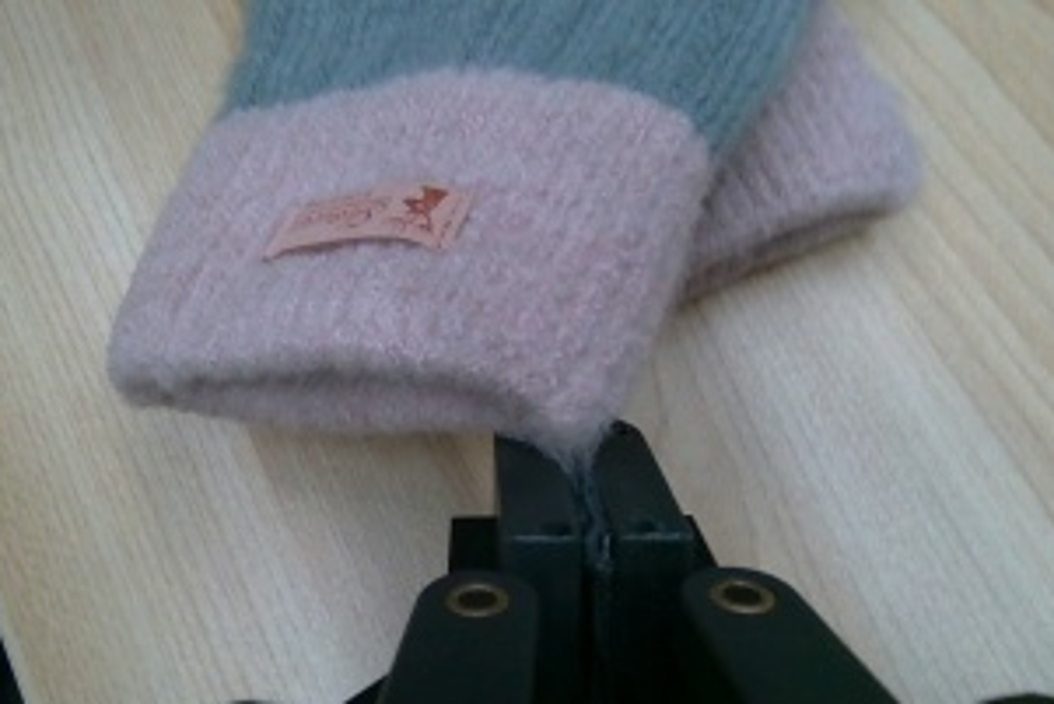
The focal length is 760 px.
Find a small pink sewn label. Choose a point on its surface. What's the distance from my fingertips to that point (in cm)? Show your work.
Where the fingertips would meet: pixel (556, 464), depth ~ 11.2 cm
Small pink sewn label: pixel (400, 211), depth ~ 11.8 cm
Ahead = object depth - fingertip depth = 11.8 - 11.2 = 0.6 cm
Right of the fingertips ~ -2.4 cm
Down from the fingertips ~ -3.9 cm
Distance = sqrt(ahead**2 + right**2 + down**2) = sqrt(0.6**2 + (-2.4)**2 + (-3.9)**2) = 4.6 cm
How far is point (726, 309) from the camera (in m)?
0.14
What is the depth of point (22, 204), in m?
0.15
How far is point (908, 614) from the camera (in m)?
0.13
